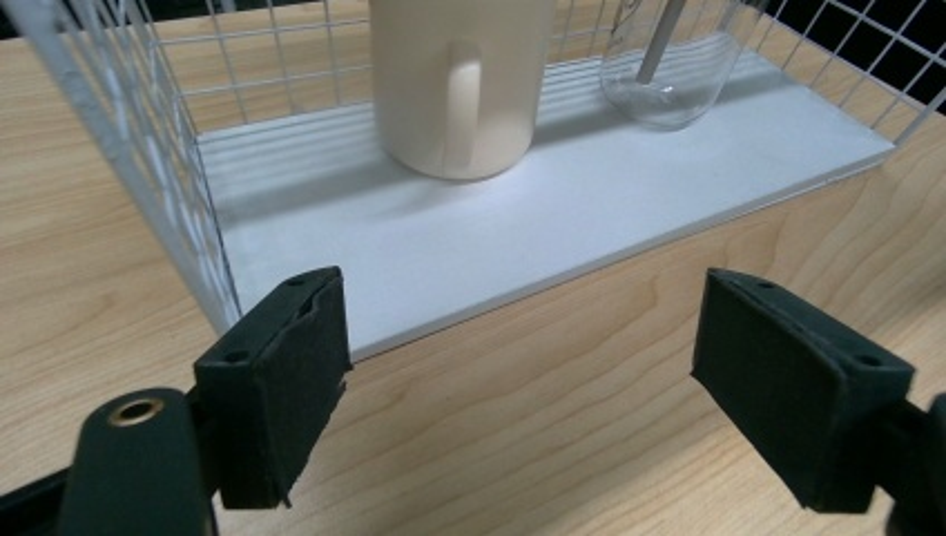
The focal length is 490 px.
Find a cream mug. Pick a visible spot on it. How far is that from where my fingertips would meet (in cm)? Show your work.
Where the fingertips would meet: pixel (514, 300), depth ~ 11.4 cm
Cream mug: pixel (458, 50), depth ~ 17.3 cm
Forward = object depth - fingertip depth = 17.3 - 11.4 = 5.9 cm
Right of the fingertips ~ -1.5 cm
Down from the fingertips ~ -8.5 cm
Distance = sqrt(forward**2 + right**2 + down**2) = sqrt(5.9**2 + (-1.5)**2 + (-8.5)**2) = 10.5 cm
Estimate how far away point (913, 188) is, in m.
0.312
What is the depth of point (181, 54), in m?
0.319
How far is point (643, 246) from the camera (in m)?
0.240
